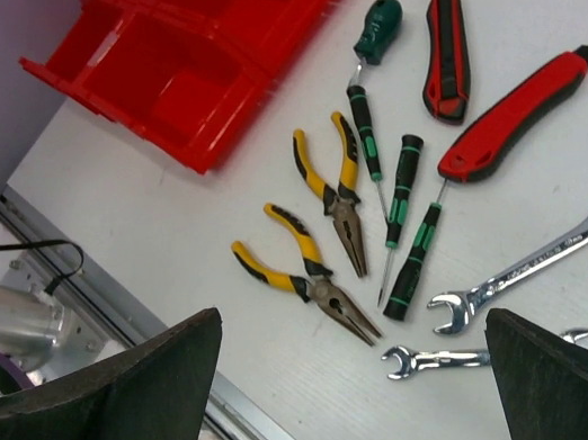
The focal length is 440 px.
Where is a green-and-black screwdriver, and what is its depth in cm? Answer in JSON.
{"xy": [382, 21], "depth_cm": 40.9}
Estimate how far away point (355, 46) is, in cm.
41.7
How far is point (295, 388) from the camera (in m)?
0.35
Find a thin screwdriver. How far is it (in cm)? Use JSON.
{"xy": [404, 286], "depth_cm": 33.3}
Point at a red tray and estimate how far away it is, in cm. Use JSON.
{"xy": [177, 59], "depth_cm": 51.5}
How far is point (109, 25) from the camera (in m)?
0.55
